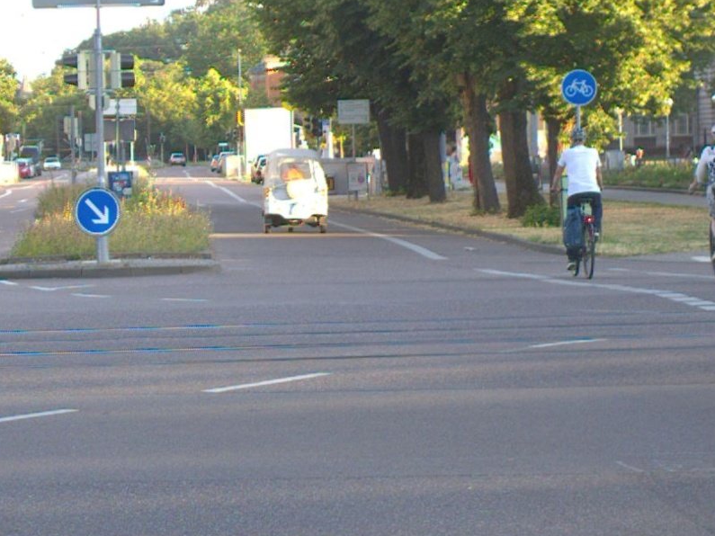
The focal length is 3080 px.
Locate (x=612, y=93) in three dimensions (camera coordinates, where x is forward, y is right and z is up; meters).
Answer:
(52.35, 4.30, 2.93)

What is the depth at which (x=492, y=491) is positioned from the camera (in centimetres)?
1455

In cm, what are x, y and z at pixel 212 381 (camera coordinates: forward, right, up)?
(2072, -97, -76)

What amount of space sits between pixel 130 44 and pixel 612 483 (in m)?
31.6

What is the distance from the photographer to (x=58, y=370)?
22104 mm

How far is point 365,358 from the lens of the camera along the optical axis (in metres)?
22.7

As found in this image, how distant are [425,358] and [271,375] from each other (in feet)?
5.98

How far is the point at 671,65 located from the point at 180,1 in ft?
54.2

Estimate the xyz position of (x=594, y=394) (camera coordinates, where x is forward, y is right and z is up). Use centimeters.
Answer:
(1946, 148, -79)

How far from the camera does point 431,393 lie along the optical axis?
19777mm

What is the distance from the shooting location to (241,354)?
76.7ft

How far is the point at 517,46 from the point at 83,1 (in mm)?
19018

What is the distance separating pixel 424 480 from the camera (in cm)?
1505

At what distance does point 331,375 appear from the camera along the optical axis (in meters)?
20.9

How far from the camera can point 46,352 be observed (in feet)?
79.1

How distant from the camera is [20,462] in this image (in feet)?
51.9

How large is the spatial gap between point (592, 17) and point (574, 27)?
266 centimetres
